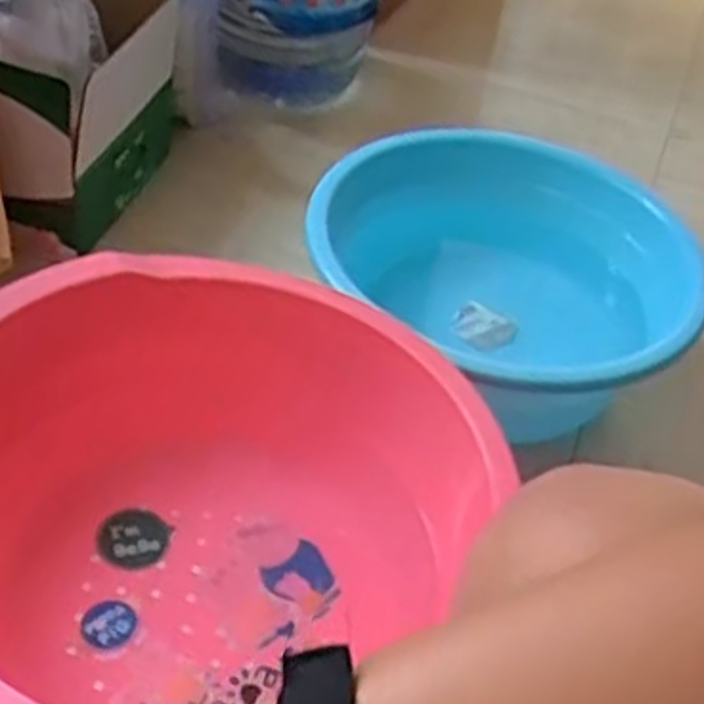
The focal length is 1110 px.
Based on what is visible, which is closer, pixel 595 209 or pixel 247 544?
pixel 247 544

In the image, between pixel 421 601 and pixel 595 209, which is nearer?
pixel 421 601

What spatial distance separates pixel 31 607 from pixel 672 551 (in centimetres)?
70.1

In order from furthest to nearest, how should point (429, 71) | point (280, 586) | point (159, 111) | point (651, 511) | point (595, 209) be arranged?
point (429, 71) → point (159, 111) → point (595, 209) → point (280, 586) → point (651, 511)

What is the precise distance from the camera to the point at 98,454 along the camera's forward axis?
990 millimetres

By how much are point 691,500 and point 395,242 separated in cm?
88.2

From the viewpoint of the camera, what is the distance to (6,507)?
94.3 cm

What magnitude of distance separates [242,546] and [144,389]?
0.543 feet

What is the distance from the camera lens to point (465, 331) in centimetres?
124.7

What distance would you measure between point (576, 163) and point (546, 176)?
37 mm

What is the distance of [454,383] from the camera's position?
0.955 meters

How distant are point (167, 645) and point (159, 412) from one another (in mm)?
207

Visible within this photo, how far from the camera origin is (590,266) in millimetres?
1300

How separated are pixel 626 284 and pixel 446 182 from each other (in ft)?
0.764

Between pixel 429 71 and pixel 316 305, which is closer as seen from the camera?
pixel 316 305

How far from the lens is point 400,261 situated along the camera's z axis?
4.283 feet

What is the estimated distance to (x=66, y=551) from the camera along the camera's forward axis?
95.7cm

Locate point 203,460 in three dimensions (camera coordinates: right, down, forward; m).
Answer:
(-0.136, 0.099, 1.012)

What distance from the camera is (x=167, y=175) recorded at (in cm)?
143.7

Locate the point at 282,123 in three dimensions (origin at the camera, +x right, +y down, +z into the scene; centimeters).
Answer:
(-10.1, -32.8, 157.4)

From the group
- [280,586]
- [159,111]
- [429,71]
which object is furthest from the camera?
[429,71]

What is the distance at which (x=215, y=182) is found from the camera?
4.748ft

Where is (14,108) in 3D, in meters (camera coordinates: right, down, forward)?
(-0.359, -0.259, 1.142)
